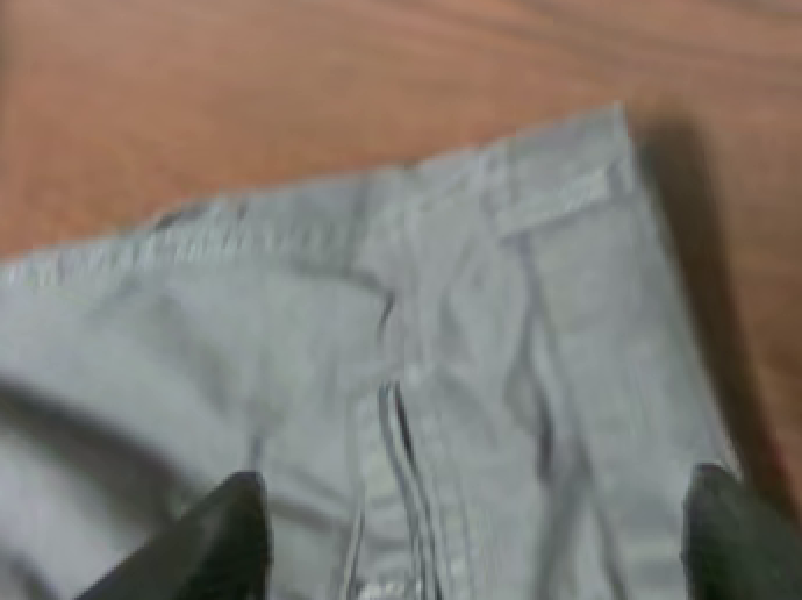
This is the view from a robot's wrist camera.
[INFO] forward gripper travel left to the grey shorts at [394, 336]: 15.6 centimeters
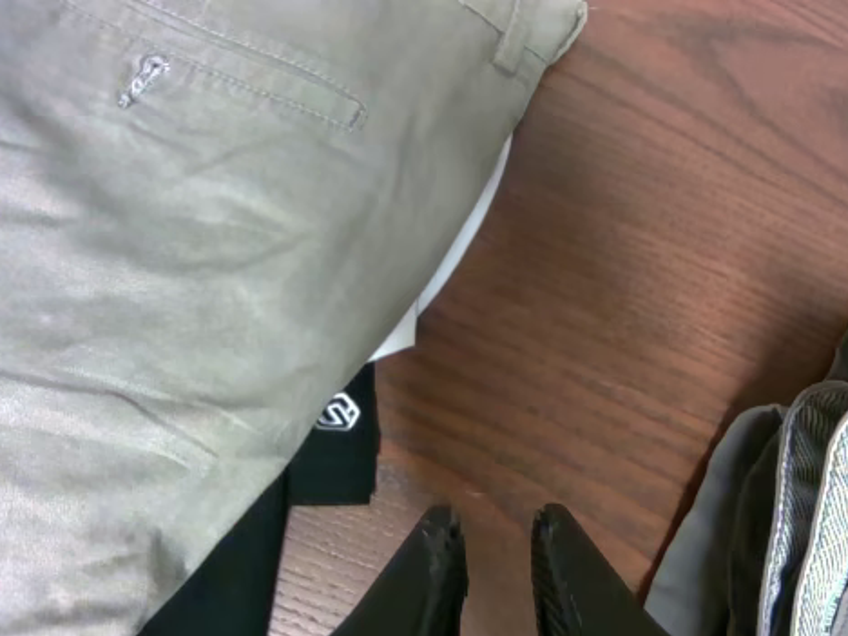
[INFO] forward gripper travel left to the welt pocket at [254, 71]: 15.8 centimeters
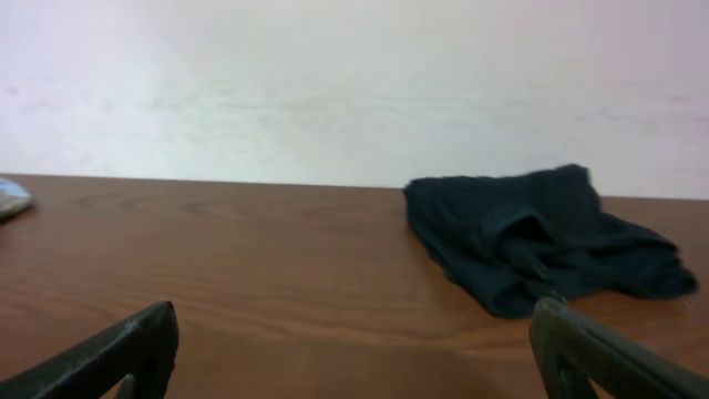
[INFO] forward gripper travel left to the navy garment at [523, 239]: 25.3 centimeters
